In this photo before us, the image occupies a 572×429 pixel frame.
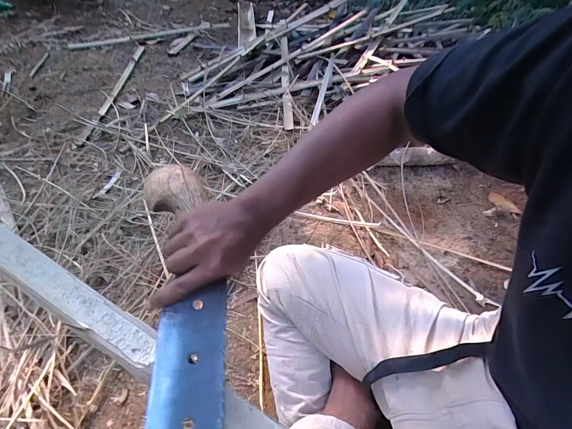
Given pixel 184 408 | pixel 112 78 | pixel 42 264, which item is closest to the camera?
pixel 184 408

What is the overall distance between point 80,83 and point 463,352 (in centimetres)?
175.4

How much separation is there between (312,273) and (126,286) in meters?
0.48

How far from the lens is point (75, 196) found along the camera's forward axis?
92.3cm

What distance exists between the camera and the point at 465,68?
0.916 ft

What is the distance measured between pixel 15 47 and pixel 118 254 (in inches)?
67.37

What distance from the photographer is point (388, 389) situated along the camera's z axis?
43.3cm

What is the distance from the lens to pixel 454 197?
984 millimetres

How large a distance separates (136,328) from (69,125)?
121.7 cm

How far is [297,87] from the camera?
4.169 ft

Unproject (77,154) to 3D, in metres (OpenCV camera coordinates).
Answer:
(-0.722, -0.206, 1.108)

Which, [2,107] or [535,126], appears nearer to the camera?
[535,126]

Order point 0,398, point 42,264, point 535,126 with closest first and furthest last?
point 535,126, point 42,264, point 0,398

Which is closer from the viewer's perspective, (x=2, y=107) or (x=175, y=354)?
(x=175, y=354)

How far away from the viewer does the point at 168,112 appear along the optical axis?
1276mm

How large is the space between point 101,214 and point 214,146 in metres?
0.42

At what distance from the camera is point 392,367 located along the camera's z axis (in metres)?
0.43

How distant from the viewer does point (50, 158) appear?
43.03 inches

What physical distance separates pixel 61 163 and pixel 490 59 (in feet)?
4.03

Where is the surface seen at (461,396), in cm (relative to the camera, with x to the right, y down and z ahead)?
(20.3, 21.2, 37.2)

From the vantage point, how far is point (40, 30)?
1926 millimetres

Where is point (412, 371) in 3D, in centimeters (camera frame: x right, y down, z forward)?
(16.2, 20.1, 41.1)

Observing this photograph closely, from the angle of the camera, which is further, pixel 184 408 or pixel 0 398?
pixel 0 398
